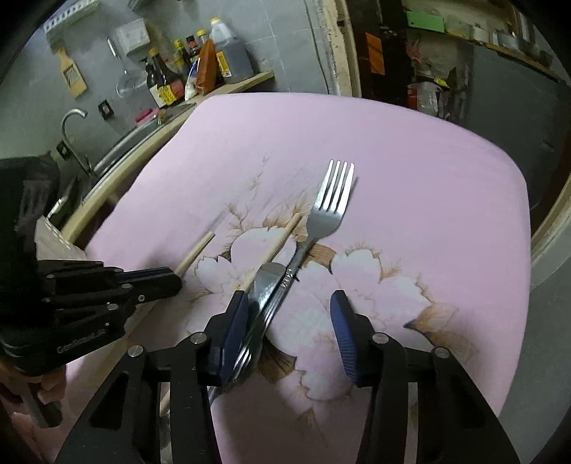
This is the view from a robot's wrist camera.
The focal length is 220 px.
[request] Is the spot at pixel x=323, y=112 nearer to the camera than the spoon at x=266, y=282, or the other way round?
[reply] Closer: the spoon at x=266, y=282
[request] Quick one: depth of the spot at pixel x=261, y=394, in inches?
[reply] Depth: 3.8 inches.
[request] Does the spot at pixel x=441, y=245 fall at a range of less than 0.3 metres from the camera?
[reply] Yes
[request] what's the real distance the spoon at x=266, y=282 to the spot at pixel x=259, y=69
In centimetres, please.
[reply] Around 71.7 centimetres.
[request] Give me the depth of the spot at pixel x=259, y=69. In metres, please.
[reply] That's 0.548 metres.
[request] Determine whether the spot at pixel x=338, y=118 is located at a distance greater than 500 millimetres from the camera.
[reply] No
